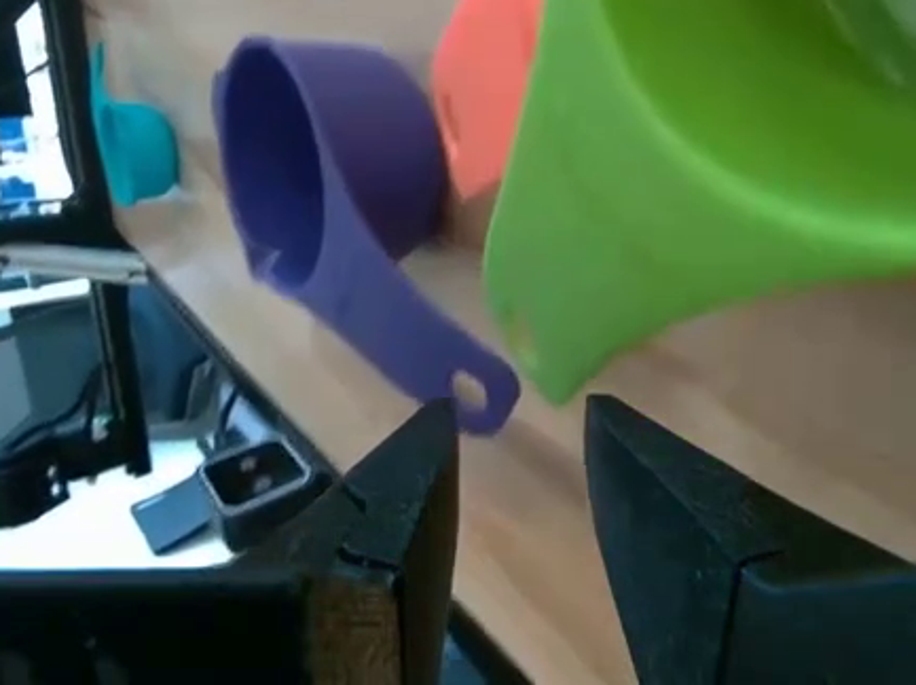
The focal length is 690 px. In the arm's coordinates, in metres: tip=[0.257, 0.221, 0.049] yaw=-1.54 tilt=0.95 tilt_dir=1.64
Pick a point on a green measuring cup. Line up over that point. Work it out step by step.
Green measuring cup: at (823, 110)
Where the gripper would land: (751, 330)
Gap right in the image ~ 0.024 m
Gap up in the image ~ 0.049 m
Image right, in the arm's axes = (cos(yaw), sin(yaw)) = (cos(-1.54), sin(-1.54)) = (0.031, -1.000)
Image up, in the arm's axes = (-sin(yaw), cos(yaw)) = (1.000, 0.031)
Move = gap right * image right + gap up * image up = 0.024 * (0.031, -1.000) + 0.049 * (1.000, 0.031) = (0.050, -0.022) m
Goal = tip + move = (0.257, 0.221) + (0.050, -0.022) = (0.307, 0.199) m
Distance to move = sqrt(0.050**2 + (-0.022)**2) = 0.055 m
Lined up before moving (within 0.02 m)? 0.055 >= 0.02, so no
